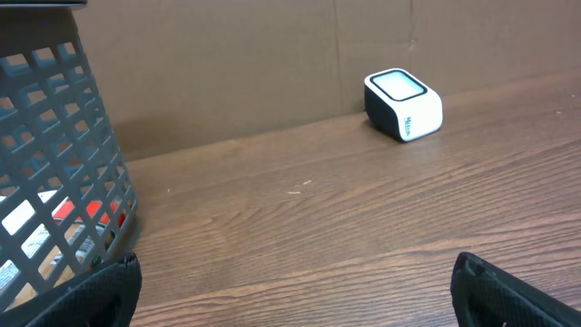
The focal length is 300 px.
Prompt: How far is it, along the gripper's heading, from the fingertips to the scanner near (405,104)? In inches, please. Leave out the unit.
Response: 15.6

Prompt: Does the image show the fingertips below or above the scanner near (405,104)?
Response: below

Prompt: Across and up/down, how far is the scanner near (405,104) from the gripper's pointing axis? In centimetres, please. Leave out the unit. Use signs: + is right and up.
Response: [+18.1, -4.8]

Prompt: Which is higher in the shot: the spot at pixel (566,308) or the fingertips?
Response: the fingertips

